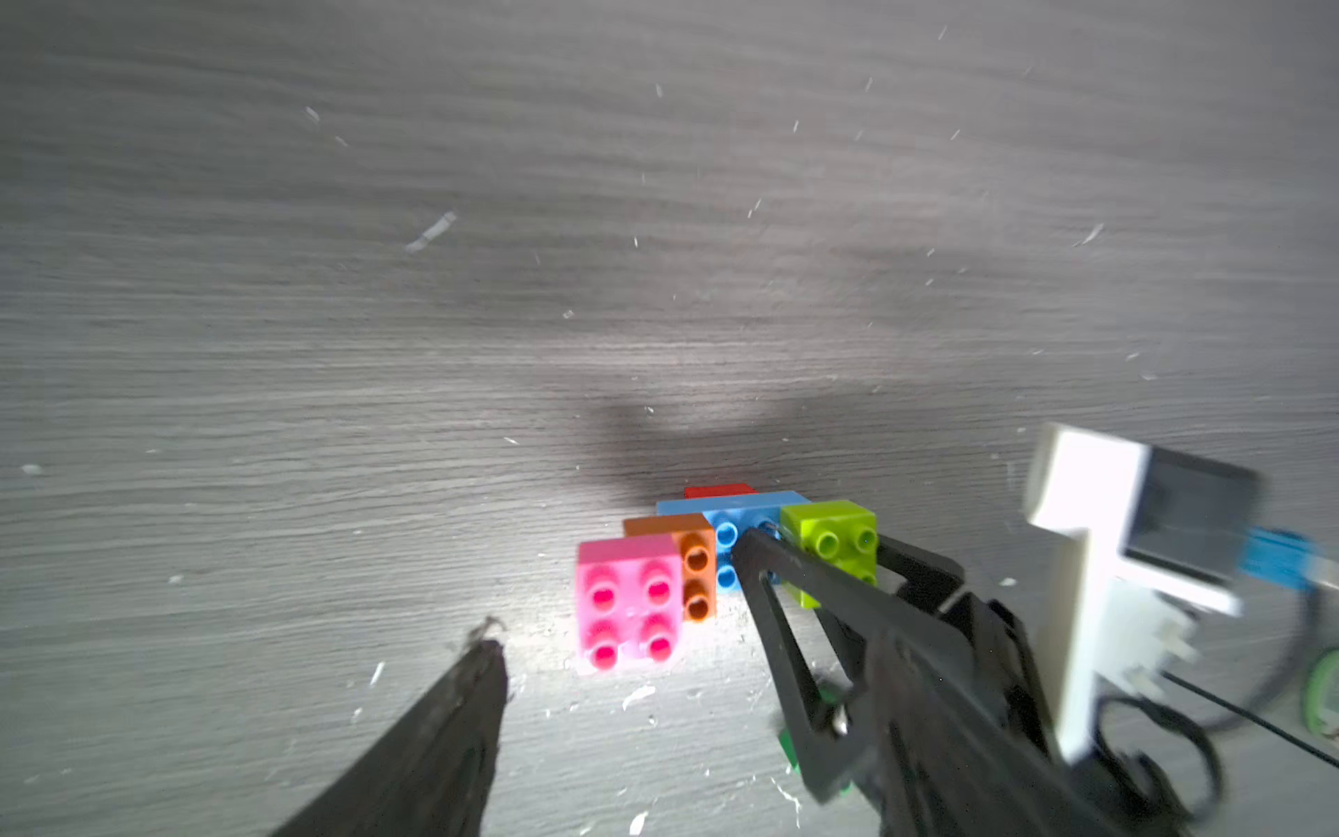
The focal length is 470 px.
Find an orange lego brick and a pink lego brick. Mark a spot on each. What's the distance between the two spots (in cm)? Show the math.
Orange lego brick: pixel (694, 536), depth ≈ 16.1 cm
Pink lego brick: pixel (630, 570), depth ≈ 14.0 cm
Gap across the image ≈ 2.1 cm
Depth gap = 16.1 - 14.0 = 2.1 cm
Distance = sqrt(gap across the image^2 + depth gap^2) = sqrt(2.1^2 + 2.1^2) = 3.0 cm
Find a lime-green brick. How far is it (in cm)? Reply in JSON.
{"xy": [834, 530], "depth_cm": 17.2}
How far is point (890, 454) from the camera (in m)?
0.245
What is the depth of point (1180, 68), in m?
0.275
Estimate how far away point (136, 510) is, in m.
0.175
